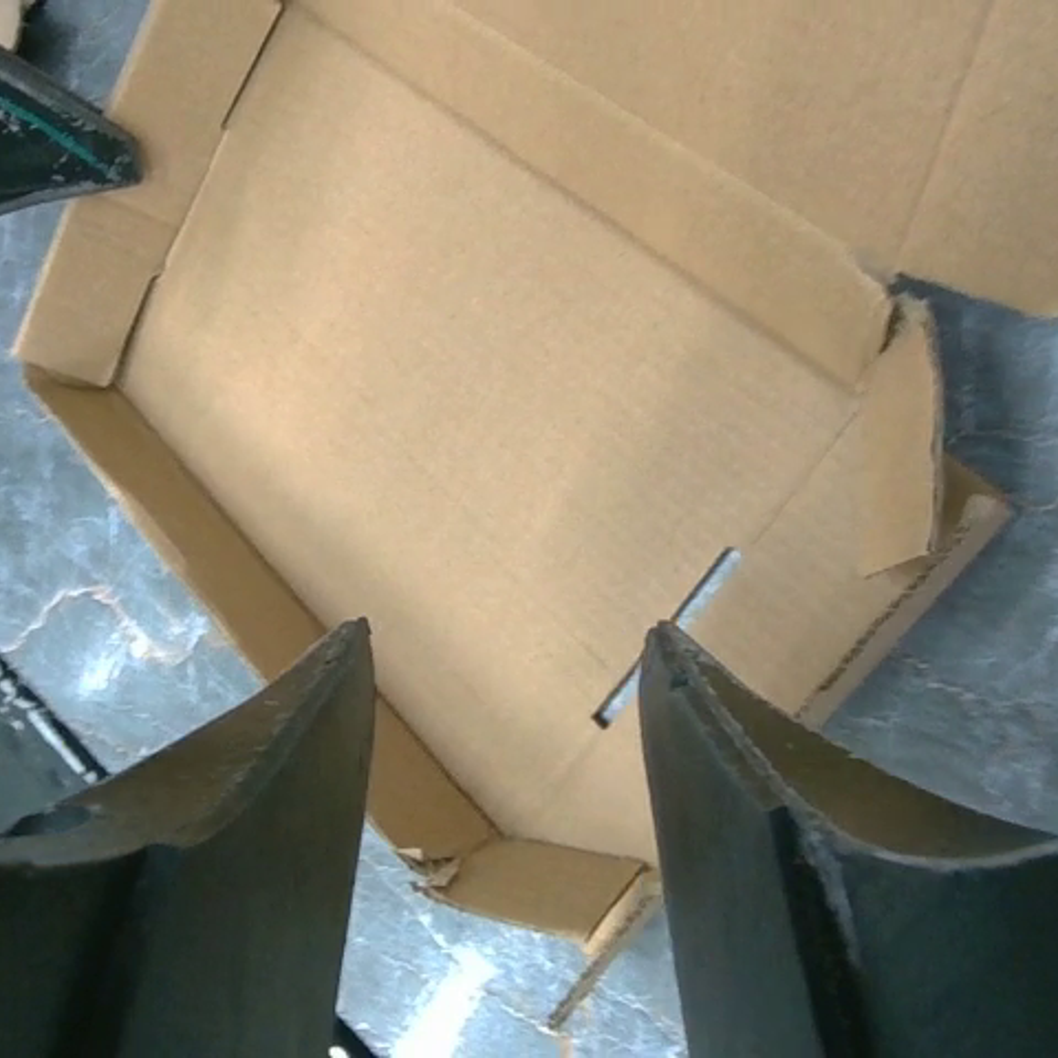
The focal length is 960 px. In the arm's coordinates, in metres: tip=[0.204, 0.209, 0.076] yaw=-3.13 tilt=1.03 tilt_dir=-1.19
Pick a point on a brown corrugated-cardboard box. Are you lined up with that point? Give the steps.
Brown corrugated-cardboard box: pixel (477, 353)
Spot straight below the gripper: (665, 620)
Offset right in the picture ≈ -0.047 m
Offset up in the picture ≈ 0.063 m
Picture right, in the arm's axes = (cos(yaw), sin(yaw)) = (cos(-3.13), sin(-3.13)) = (-1.000, -0.012)
Picture up, in the arm's axes = (-sin(yaw), cos(yaw)) = (0.012, -1.000)
Move = offset right × picture right + offset up × picture up = -0.047 × (-1.000, -0.012) + 0.063 × (0.012, -1.000) = (0.048, -0.062) m
Goal = tip + move = (0.204, 0.209) + (0.048, -0.062) = (0.252, 0.147) m
Length of the move = √(0.048² + (-0.062)²) = 0.078 m
Lined up (within 0.02 m)? 0.078 ≥ 0.02, so no
